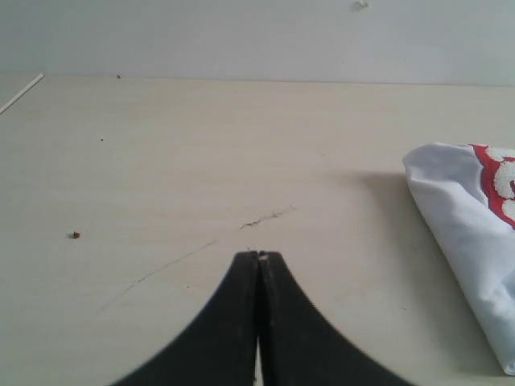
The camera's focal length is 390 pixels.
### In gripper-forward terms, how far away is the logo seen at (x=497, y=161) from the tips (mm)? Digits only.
272

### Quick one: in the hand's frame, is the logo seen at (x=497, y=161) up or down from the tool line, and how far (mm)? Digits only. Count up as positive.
-53

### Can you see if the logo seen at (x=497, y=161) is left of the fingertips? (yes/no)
No

